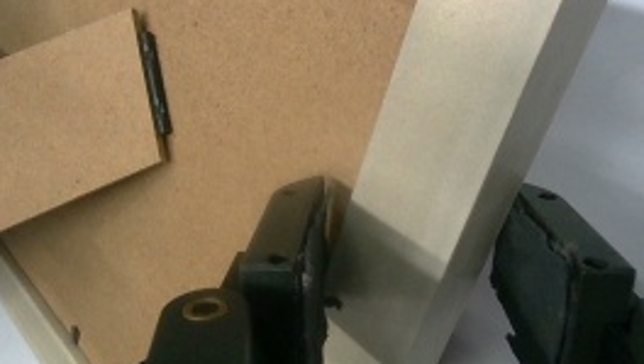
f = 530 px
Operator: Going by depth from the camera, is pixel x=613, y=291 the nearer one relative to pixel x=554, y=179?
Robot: yes
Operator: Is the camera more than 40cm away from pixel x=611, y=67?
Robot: no
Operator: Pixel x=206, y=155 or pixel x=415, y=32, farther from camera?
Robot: Pixel x=206, y=155, it's more distant.
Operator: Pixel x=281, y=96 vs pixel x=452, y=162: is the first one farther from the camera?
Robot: yes
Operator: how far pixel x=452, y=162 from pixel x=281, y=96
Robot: Just about 5.2cm.
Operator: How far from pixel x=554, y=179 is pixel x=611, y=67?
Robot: About 4.2cm apart.
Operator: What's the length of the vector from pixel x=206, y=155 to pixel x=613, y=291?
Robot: Somewhere around 11.4cm.
